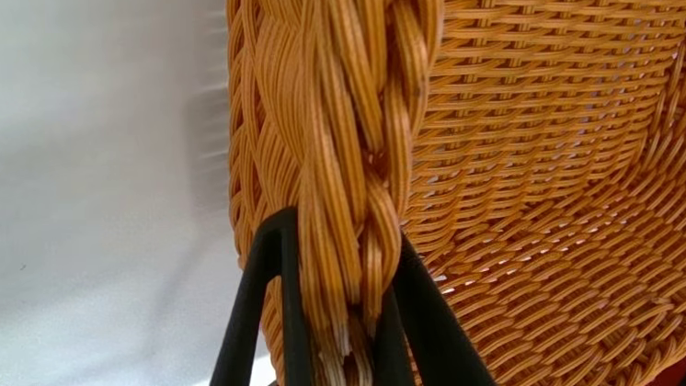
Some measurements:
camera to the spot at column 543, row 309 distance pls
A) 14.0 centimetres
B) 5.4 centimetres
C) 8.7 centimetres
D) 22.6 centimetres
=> D)
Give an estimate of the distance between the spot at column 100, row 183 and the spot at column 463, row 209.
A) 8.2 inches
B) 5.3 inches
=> B)
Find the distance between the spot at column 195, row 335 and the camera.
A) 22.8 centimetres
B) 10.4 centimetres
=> A)
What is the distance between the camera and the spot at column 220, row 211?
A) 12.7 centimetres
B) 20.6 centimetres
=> B)
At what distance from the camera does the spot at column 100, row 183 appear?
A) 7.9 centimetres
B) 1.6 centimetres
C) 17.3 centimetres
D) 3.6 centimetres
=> C)
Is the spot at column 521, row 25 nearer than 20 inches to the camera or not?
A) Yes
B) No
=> A)
